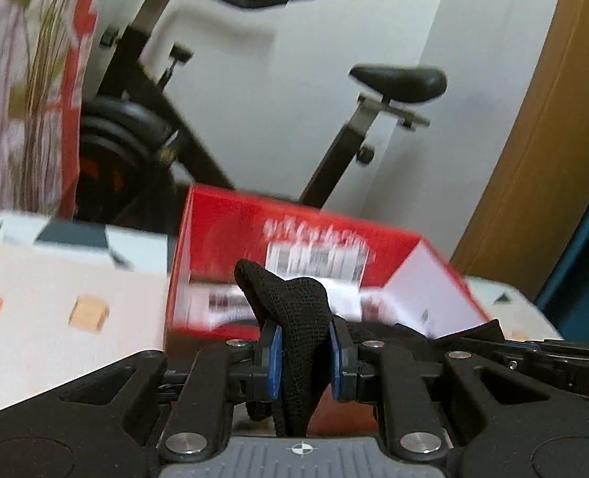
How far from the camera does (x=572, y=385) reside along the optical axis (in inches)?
5.46

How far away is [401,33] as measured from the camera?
1.12m

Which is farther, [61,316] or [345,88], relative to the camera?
[345,88]

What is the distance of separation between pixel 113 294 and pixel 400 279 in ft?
1.19

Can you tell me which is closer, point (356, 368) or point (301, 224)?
point (356, 368)

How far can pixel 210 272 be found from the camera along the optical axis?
48.1 centimetres

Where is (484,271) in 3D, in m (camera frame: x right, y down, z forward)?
(0.442, 0.077, 0.851)

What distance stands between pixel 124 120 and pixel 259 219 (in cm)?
57.3

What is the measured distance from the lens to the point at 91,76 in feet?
2.75

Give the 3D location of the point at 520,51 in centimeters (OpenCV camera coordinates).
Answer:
(51.7, -42.9, 73.3)

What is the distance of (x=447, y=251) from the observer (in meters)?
0.93

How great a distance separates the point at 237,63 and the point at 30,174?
0.73 meters

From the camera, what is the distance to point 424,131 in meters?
1.11

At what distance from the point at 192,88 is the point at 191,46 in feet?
0.42

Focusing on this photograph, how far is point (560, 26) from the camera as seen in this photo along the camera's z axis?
600mm

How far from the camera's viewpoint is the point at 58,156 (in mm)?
642

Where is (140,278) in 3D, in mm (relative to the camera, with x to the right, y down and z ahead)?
(-190, 49, 465)

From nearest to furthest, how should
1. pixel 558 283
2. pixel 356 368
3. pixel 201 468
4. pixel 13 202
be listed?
pixel 201 468
pixel 356 368
pixel 13 202
pixel 558 283

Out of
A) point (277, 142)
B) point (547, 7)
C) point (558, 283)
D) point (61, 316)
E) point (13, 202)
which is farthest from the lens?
point (277, 142)

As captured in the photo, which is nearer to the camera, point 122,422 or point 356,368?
point 122,422

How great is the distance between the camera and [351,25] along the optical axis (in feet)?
3.56

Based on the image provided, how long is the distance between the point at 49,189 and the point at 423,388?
754 mm

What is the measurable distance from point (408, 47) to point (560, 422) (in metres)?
1.31
